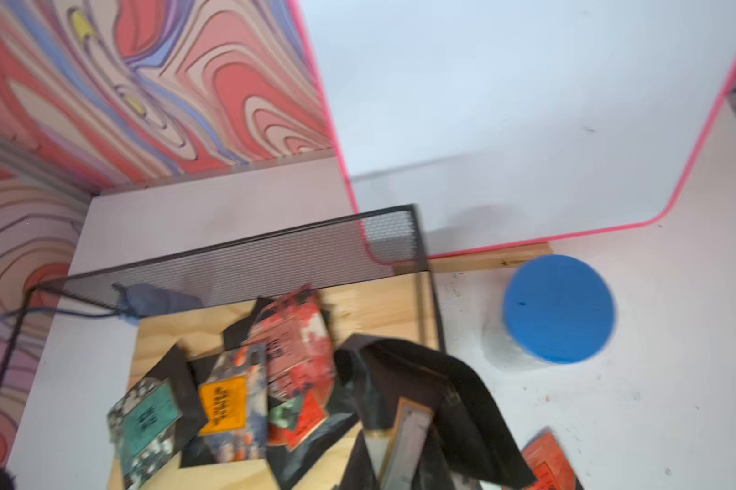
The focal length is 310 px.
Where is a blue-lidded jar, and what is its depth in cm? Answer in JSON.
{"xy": [558, 307], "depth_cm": 19.8}
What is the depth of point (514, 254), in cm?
37.2
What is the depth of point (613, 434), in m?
0.34
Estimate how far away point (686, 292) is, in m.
0.37
